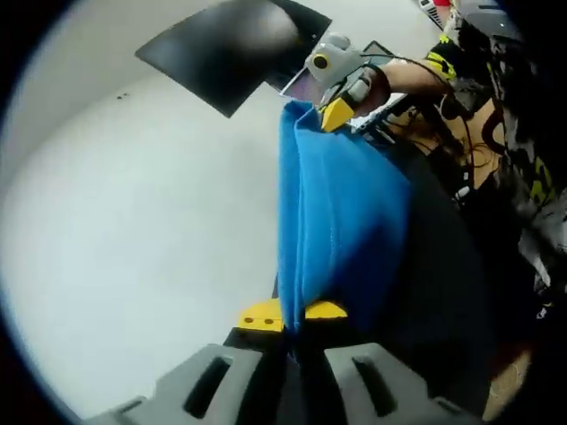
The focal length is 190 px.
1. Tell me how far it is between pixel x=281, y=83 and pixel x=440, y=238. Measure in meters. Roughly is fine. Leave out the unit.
1.12
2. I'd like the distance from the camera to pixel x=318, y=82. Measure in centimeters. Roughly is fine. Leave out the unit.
56
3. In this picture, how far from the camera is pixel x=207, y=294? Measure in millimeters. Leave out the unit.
618
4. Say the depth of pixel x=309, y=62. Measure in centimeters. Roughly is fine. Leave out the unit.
22
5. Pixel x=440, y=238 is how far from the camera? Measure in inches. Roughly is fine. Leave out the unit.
9
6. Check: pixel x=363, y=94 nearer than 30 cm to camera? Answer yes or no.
yes
